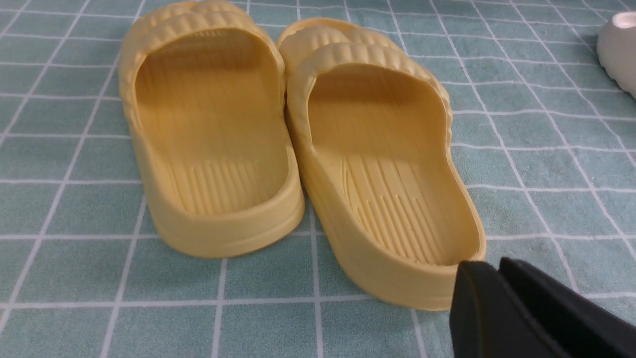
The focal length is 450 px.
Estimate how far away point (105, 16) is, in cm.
39.0
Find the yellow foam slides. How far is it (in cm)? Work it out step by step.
Pixel: (297, 149)
Edges: (304, 183), (451, 144)
Apparent size = √((451 - 304)² + (183 - 144)²) = 152 px
Physical size ≈ 9.6 cm
Depth = focal length × physical size / apparent size = 450 × 9.6 / 152 = 28.4 cm
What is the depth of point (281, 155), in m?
0.26
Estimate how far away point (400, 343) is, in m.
0.21
